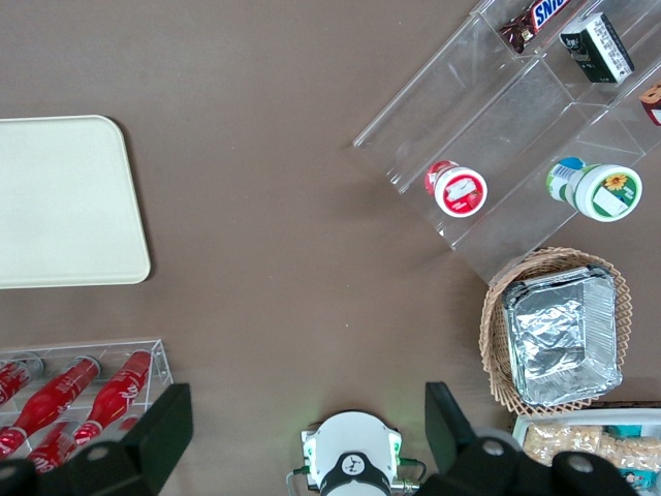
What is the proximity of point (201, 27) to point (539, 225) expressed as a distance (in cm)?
51.7

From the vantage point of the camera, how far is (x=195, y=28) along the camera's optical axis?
1.771 feet

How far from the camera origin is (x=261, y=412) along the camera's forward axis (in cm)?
74.9

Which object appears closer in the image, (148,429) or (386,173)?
(148,429)

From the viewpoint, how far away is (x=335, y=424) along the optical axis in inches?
28.63

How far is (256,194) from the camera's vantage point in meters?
0.61

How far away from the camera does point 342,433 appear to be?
712mm

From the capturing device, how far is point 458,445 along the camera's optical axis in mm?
105

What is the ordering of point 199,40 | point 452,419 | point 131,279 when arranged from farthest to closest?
1. point 131,279
2. point 199,40
3. point 452,419

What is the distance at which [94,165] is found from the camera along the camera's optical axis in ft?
1.95

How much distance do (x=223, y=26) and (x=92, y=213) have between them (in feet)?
1.10

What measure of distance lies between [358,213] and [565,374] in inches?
15.49

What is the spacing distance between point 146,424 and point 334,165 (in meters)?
0.51

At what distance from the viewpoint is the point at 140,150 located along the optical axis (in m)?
0.59

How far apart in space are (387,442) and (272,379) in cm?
23.5

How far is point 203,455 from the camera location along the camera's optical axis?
784mm

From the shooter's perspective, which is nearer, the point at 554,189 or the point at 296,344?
the point at 554,189

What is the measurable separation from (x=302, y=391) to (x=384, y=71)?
1.777 feet

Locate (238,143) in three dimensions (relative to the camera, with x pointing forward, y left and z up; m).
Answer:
(0.587, 0.142, 0.146)

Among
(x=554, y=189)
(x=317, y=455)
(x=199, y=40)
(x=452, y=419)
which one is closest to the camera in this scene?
(x=452, y=419)

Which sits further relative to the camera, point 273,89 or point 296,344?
point 296,344

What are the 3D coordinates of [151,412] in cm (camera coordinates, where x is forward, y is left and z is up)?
(12.0, 5.4, -4.9)

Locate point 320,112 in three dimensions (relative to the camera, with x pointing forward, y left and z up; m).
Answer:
(0.575, 0.023, 0.187)
